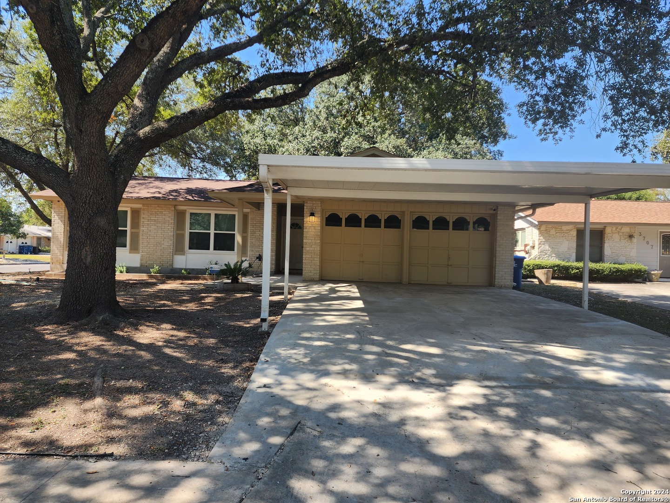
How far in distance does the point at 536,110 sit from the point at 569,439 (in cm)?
948

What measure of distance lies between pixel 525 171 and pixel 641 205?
19.2 metres

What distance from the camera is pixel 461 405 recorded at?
3.94 meters

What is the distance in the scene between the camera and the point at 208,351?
5.63m

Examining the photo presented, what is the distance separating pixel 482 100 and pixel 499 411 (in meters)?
9.77

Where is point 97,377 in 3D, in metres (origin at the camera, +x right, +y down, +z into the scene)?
(-2.70, 1.44, 4.44)

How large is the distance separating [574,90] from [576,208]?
10.8m

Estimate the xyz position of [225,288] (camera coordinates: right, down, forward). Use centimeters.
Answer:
(-317, 106, 1130)

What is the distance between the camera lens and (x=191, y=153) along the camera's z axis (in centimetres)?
1958

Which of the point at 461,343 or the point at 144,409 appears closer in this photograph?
the point at 144,409

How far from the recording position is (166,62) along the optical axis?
8062mm

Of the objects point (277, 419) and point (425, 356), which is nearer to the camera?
point (277, 419)

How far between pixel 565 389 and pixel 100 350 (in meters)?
5.92

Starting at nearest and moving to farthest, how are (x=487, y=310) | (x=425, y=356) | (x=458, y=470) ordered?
(x=458, y=470) → (x=425, y=356) → (x=487, y=310)

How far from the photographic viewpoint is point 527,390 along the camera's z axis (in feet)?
14.2

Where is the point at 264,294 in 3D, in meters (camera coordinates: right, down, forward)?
(-1.19, 0.73, 6.59)

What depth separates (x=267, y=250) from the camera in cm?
654

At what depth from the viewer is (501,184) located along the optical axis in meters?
6.94

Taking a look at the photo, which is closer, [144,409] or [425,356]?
[144,409]

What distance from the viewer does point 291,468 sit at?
2.92 m

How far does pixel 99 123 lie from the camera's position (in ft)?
21.7

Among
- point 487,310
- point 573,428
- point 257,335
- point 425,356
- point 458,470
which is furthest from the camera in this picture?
point 487,310

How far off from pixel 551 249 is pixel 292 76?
14720 mm
